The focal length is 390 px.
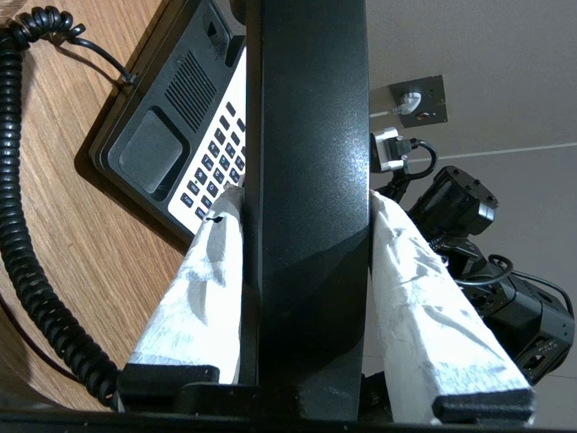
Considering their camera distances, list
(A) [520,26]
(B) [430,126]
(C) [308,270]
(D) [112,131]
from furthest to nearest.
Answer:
1. (B) [430,126]
2. (A) [520,26]
3. (D) [112,131]
4. (C) [308,270]

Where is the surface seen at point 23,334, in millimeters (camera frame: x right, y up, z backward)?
(-168, -75, -239)

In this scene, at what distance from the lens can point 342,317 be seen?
3.87 inches

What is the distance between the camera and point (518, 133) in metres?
0.861

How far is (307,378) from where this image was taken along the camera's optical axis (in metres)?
0.098

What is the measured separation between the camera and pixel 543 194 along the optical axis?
864mm

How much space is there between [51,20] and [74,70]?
34mm

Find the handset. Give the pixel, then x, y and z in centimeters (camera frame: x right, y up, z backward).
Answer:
(309, 121), at (0.5, 2.4, -10.0)

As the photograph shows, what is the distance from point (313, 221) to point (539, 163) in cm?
97.5

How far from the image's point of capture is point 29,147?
246 mm

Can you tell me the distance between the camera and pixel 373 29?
56.8 centimetres

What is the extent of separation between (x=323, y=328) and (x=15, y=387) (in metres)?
0.256

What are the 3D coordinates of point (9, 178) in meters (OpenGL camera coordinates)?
(-0.163, 0.022, -0.221)

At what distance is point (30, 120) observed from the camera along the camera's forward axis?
0.810ft

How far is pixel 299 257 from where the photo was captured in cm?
9.8

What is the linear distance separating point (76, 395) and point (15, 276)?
0.360 feet

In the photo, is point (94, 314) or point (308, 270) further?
point (94, 314)

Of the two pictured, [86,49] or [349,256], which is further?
[86,49]
